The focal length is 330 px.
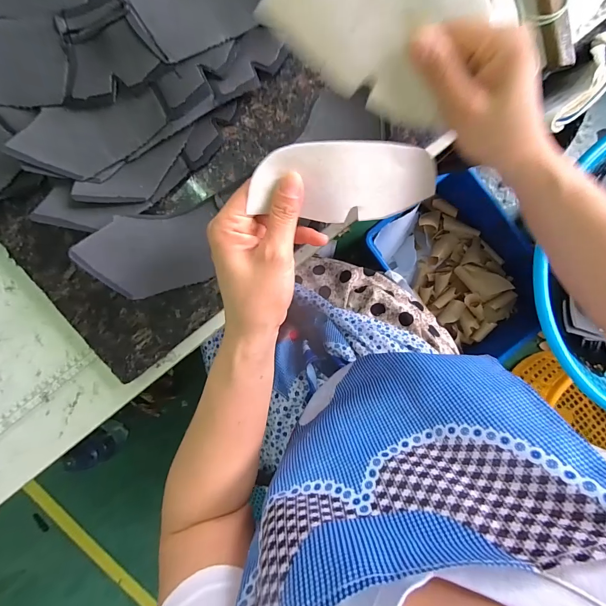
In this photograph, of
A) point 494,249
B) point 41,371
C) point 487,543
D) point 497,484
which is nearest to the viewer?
point 487,543

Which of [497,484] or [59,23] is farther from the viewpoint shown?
[59,23]

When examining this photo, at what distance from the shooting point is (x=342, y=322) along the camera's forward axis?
0.45 meters

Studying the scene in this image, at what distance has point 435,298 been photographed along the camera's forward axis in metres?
0.78

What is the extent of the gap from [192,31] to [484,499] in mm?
418

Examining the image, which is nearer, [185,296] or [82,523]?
[185,296]

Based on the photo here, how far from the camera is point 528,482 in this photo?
0.622ft

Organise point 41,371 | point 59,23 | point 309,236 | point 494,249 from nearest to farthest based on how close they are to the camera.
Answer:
point 309,236 → point 59,23 → point 41,371 → point 494,249

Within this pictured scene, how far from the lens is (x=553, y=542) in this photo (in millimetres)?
163

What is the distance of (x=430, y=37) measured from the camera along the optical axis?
209mm

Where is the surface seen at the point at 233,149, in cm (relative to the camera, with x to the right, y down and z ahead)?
(-6.8, -15.5, 33.0)

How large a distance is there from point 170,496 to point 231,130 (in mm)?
344

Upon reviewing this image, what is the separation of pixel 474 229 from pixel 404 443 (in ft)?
2.22

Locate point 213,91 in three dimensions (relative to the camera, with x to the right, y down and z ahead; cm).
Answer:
(-8.1, -19.6, 30.3)

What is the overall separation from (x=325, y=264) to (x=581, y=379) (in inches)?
18.07

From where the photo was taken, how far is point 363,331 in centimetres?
44.4

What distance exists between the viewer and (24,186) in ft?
1.08

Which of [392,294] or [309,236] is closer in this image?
[309,236]

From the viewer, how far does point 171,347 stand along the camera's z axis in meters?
0.36

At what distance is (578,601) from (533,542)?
24mm

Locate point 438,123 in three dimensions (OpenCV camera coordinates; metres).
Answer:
(0.107, -0.140, 0.245)

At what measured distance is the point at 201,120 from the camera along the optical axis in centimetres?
31.8
